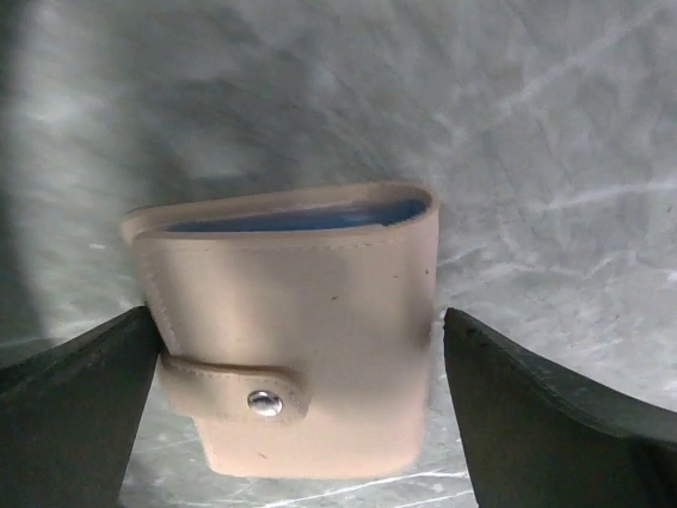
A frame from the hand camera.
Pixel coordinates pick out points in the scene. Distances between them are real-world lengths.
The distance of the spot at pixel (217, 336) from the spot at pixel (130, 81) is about 6.4 cm.
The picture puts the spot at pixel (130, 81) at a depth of 10.7 cm.
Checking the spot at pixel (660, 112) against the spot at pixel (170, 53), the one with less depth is the spot at pixel (170, 53).
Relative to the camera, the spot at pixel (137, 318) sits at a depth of 13.1 cm.
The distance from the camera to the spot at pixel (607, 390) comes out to 8.8 cm.
